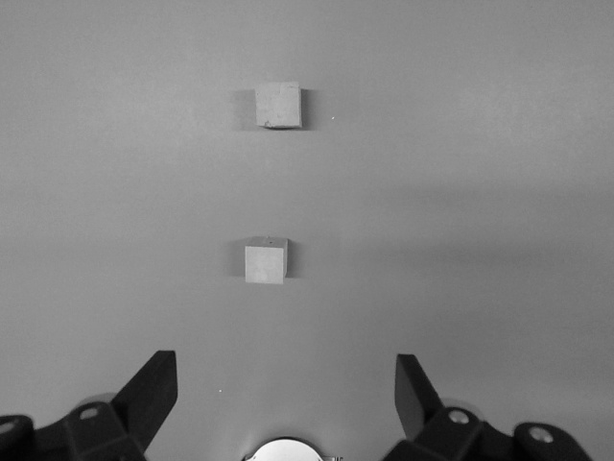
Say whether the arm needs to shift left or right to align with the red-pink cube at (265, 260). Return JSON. {"answer": "left"}
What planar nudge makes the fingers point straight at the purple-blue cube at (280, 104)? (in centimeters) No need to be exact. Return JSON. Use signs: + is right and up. {"right_cm": -3, "up_cm": 21}
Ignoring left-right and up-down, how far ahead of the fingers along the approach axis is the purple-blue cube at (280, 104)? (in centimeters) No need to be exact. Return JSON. {"answer_cm": 38}
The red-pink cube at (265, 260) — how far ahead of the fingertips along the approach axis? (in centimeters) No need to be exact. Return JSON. {"answer_cm": 41}
